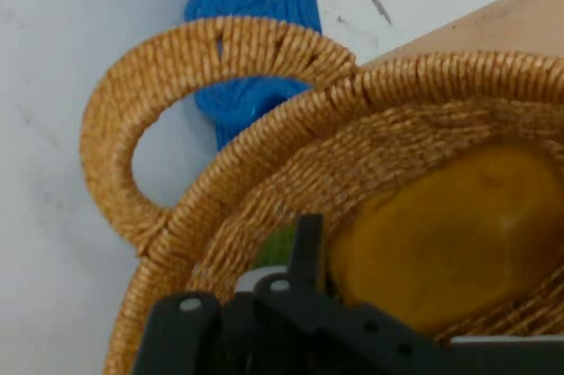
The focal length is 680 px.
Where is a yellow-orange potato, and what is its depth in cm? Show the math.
Location: (456, 238)
Opposite edges: (415, 178), (482, 315)
Span in pixels = sqrt((482 - 415)**2 + (315 - 178)**2) = 153 px
True span ~ 5.1 cm
Distance = focal length * true span / span in pixels = 680 * 5.1 / 153 = 22.7 cm
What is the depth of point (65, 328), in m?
0.346
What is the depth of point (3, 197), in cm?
33.7
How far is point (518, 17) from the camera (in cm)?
28.7
